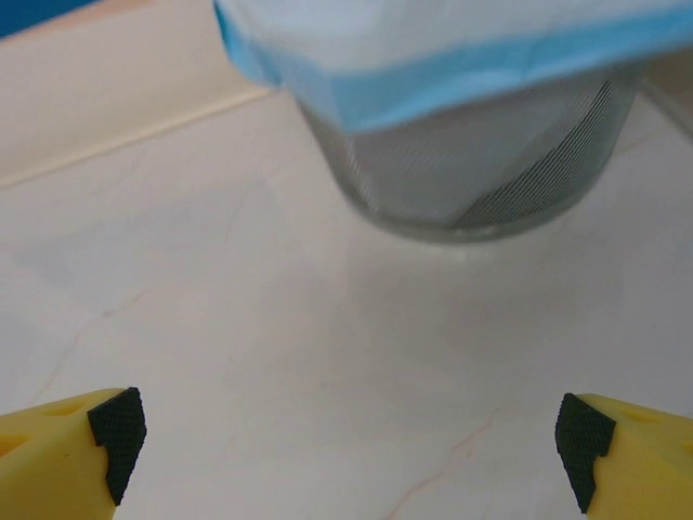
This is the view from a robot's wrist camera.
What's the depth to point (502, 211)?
I'd say 259 mm.

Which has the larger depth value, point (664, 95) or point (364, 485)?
Point (664, 95) sits farther back.

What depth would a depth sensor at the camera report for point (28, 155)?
Estimated at 504 mm.

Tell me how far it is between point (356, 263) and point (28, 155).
~455 mm

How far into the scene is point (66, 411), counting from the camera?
The depth is 79 mm.

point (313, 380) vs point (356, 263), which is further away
That's point (356, 263).

